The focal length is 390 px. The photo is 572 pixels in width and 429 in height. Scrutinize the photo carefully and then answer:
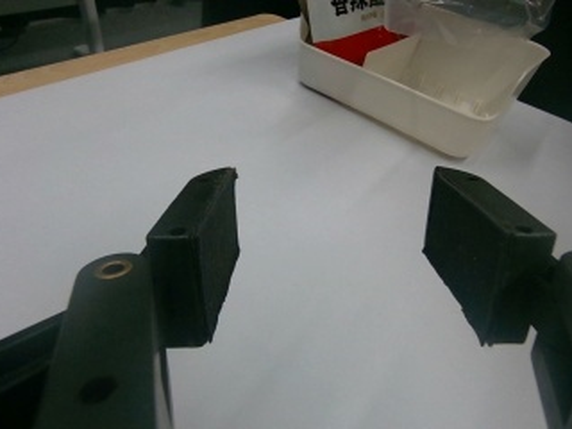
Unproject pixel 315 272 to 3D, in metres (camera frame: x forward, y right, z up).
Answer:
(0.253, 0.020, -0.038)

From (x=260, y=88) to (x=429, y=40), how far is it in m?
0.207

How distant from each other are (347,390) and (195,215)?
6.18 inches

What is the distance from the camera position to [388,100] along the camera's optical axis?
0.376 metres

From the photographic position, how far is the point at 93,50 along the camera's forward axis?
172.8 centimetres

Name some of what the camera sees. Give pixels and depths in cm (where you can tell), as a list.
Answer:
- bag [458,18]
- tray [413,99]: 35.7 cm

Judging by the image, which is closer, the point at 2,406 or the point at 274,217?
the point at 2,406

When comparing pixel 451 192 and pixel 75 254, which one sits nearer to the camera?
pixel 451 192

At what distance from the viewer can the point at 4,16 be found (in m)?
1.690

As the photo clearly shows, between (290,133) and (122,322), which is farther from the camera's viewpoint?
(290,133)

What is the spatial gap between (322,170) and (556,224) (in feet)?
0.691

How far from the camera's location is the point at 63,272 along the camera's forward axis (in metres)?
0.231

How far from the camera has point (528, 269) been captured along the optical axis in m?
0.076

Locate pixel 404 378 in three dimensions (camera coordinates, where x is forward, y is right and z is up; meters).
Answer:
(0.209, 0.065, -0.090)

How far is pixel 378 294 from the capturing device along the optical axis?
246 millimetres

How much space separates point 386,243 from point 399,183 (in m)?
0.079

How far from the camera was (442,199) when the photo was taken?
0.099 m

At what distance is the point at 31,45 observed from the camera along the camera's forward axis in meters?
1.837
